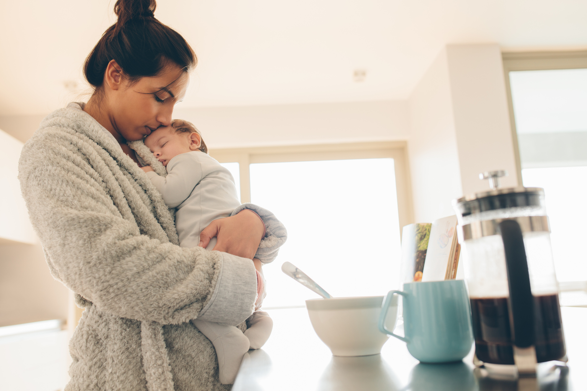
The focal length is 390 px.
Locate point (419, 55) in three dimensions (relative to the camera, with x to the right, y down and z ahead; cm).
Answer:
(94, -103, 285)

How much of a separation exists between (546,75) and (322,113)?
1.76 metres

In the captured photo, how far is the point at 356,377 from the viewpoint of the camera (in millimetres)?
449

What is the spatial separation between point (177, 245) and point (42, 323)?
261 cm

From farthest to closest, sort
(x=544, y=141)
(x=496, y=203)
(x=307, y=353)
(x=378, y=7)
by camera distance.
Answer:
(x=544, y=141)
(x=378, y=7)
(x=307, y=353)
(x=496, y=203)

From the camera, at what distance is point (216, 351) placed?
65 cm

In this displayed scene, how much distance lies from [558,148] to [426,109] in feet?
3.24

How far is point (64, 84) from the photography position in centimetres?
297

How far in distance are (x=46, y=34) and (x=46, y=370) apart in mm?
2185

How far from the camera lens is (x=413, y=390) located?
378mm

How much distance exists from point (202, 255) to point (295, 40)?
228 centimetres

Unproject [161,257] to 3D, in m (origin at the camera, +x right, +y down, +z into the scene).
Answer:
(-0.20, 0.09, 0.58)

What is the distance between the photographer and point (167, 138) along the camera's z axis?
36.4 inches

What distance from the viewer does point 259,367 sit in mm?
539

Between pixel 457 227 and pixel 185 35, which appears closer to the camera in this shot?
pixel 457 227

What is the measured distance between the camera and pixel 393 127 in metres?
3.53

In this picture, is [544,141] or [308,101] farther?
[308,101]

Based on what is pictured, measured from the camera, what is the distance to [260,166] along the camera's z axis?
3.56 meters

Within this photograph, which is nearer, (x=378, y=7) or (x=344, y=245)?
(x=378, y=7)

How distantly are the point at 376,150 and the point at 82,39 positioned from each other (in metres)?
2.51

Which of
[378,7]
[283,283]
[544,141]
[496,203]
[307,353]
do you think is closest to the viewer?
[496,203]

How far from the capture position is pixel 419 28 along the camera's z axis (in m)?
2.51

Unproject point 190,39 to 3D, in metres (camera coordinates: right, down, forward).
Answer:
(-0.67, -1.02, 2.53)
